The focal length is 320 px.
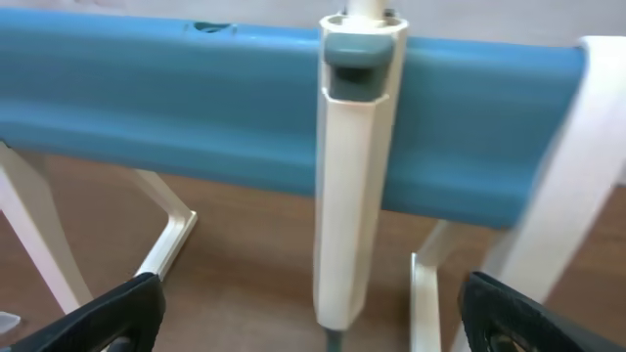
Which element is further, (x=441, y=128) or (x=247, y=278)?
(x=247, y=278)

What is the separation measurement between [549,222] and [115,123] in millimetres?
202

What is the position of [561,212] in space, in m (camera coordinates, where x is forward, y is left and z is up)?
(0.120, -0.095, -0.013)

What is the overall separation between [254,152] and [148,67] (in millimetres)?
60

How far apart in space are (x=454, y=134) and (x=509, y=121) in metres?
0.019

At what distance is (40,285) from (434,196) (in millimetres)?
428

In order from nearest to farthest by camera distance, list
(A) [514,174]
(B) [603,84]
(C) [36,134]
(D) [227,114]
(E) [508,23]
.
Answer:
(B) [603,84]
(A) [514,174]
(D) [227,114]
(C) [36,134]
(E) [508,23]

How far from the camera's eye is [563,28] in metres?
0.343

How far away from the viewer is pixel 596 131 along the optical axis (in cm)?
10.5

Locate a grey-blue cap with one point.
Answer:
[358, 82]

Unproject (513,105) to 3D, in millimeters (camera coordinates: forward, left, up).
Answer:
(114, -72, 26)

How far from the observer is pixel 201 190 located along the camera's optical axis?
0.452 m

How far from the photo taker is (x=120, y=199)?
44.1 centimetres

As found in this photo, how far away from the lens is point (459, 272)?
0.356m

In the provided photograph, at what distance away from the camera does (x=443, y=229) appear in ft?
0.851

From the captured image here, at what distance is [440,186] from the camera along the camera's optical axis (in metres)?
0.138

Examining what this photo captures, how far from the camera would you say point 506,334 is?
0.077 metres

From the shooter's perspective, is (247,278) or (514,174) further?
(247,278)
